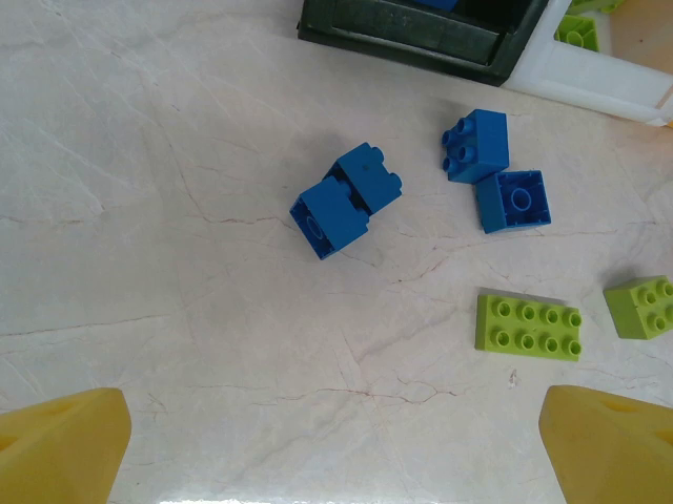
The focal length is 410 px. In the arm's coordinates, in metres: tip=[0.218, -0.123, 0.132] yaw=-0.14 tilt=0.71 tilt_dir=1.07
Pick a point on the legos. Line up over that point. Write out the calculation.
Legos: at (347, 201)
Going straight down, the gripper lands at: (263, 370)
Gap right in the picture ≈ 0.032 m
Gap up in the picture ≈ 0.079 m
Picture right, in the arm's axes = (cos(yaw), sin(yaw)) = (cos(-0.14), sin(-0.14)) = (0.990, -0.140)
Picture up, in the arm's axes = (-sin(yaw), cos(yaw)) = (0.140, 0.990)
Move = gap right × picture right + gap up × picture up = 0.032 × (0.990, -0.140) + 0.079 × (0.140, 0.990) = (0.043, 0.074) m
Goal = tip + move = (0.218, -0.123) + (0.043, 0.074) = (0.261, -0.049) m
Distance to move = √(0.043² + 0.074²) = 0.086 m
Lined up before moving (within 0.02 m)? 0.086 ≥ 0.02, so no
